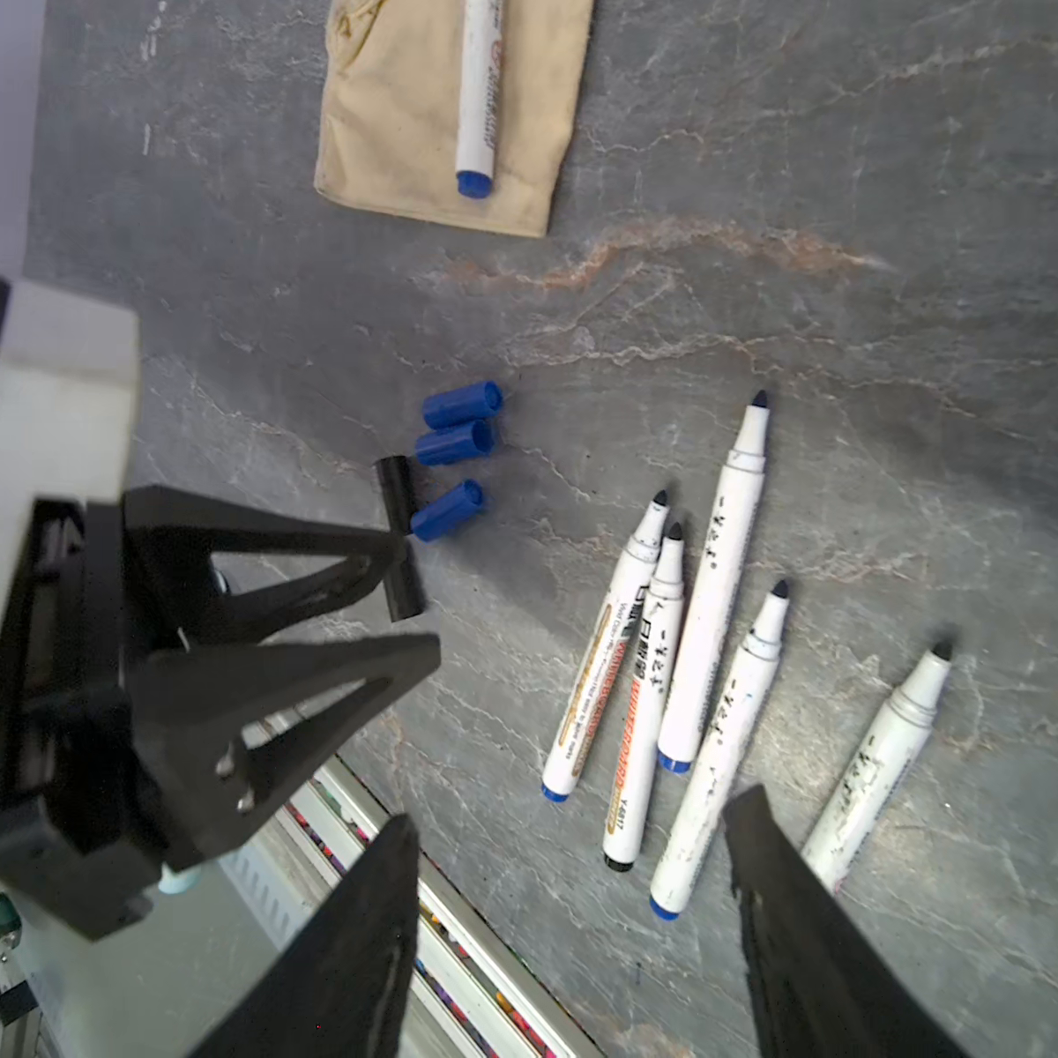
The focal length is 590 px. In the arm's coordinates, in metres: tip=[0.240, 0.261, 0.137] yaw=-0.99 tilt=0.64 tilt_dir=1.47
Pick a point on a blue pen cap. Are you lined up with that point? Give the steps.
Blue pen cap: at (447, 409)
Spot straight below the gripper: (747, 651)
Offset right in the picture ≈ -0.125 m
Offset up in the picture ≈ 0.077 m
Picture right, in the arm's axes = (cos(yaw), sin(yaw)) = (cos(-0.99), sin(-0.99)) = (0.549, -0.836)
Picture up, in the arm's axes = (-sin(yaw), cos(yaw)) = (0.836, 0.549)
Move = offset right × picture right + offset up × picture up = -0.125 × (0.549, -0.836) + 0.077 × (0.836, 0.549) = (-0.004, 0.147) m
Goal = tip + move = (0.240, 0.261) + (-0.004, 0.147) = (0.236, 0.408) m
Length of the move = √((-0.004)² + 0.147²) = 0.147 m
Lined up (within 0.02 m)? 0.147 ≥ 0.02, so no
